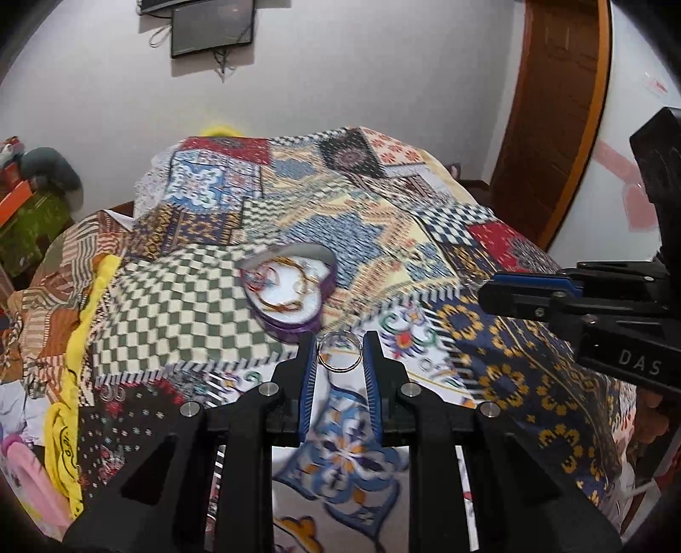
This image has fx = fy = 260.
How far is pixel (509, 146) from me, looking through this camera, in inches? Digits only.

62.9

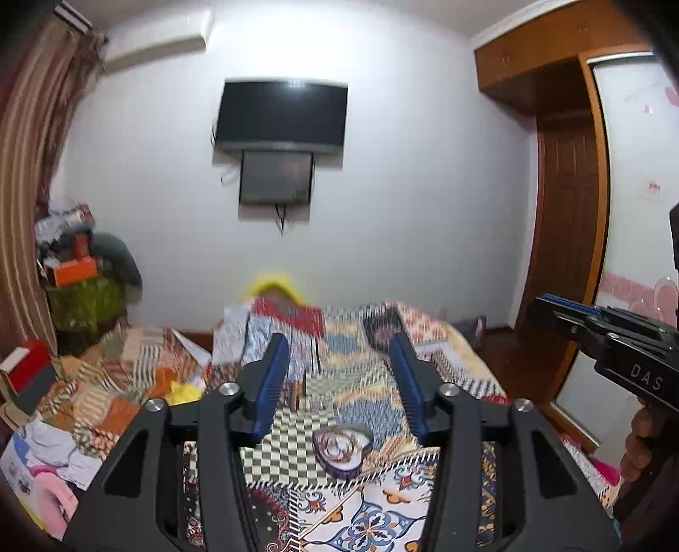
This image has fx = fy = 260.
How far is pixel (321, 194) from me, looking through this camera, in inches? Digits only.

57.9

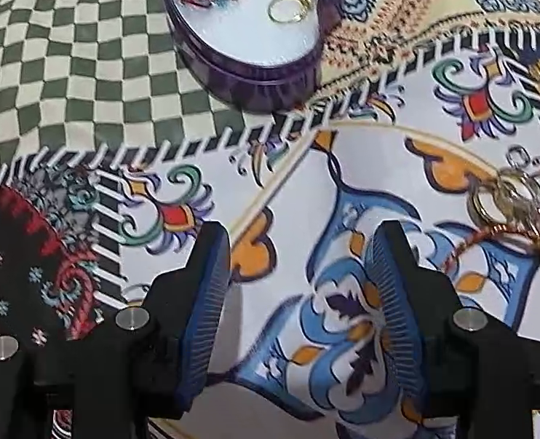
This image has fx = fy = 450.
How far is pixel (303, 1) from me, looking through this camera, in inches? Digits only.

8.2

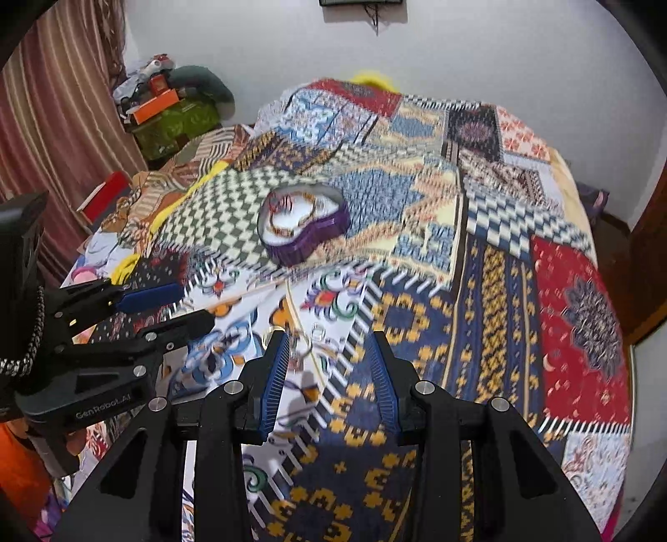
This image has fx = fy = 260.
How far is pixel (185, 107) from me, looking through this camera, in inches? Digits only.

44.9

